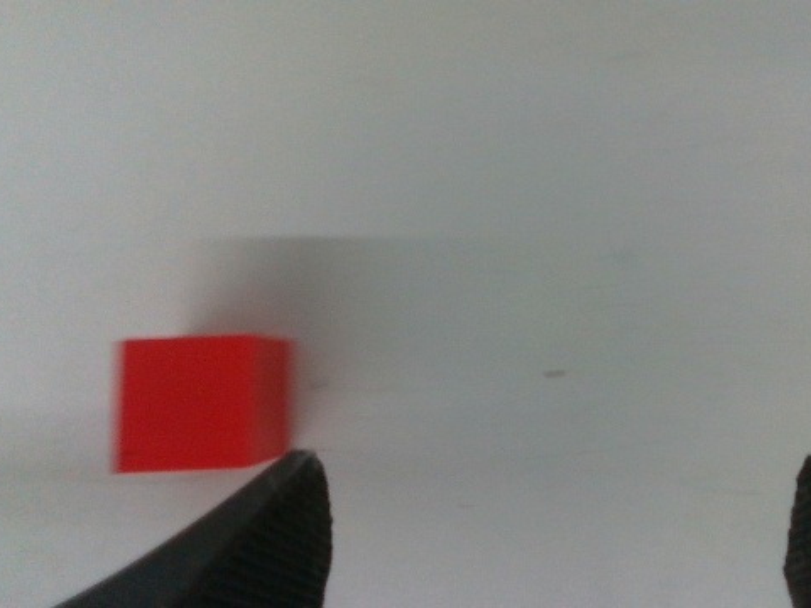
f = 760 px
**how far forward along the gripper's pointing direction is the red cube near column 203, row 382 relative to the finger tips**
0.150 m.

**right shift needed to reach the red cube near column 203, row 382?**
No.

